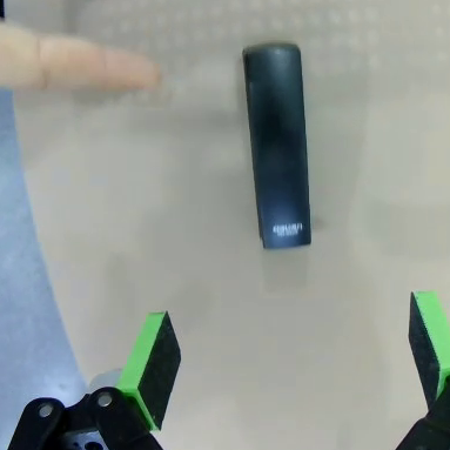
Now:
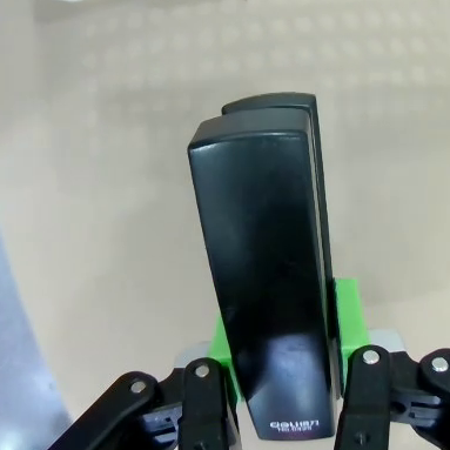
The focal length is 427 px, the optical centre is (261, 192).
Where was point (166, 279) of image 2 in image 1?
[166, 212]
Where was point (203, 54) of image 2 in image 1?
[197, 26]
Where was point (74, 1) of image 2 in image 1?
out of view
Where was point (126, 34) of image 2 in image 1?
[136, 12]
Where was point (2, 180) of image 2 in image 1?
[32, 132]
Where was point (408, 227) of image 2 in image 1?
[371, 165]
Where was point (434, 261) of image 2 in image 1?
[397, 197]
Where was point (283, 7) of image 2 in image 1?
out of view
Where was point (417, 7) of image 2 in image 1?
out of view
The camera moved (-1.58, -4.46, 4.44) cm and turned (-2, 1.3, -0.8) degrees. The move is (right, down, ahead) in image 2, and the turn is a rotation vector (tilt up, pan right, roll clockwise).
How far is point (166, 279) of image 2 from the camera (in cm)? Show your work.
Match in image 1: (166, 212)
Lens distortion: small
Without the rotation = (166, 212) rotated by (2, -1.3, 0.8) degrees = (156, 196)
Disparity in y = 196 − 279 = -83 px
Pixels from centre = 196 − 192 = 4 px
Depth = (focal length × move down − pixels from centre × move ahead) ÷ disparity = (427 × (-4.46) − 4 × 4.44) ÷ (-83) = (-1904.42 − 17.76) ÷ (-83) = -1922.18 ÷ (-83) = 23.2 cm
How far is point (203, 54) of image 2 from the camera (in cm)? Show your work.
Match in image 1: (197, 26)
Lens distortion: too large to triangulate
Depth ≈ 20.0 cm
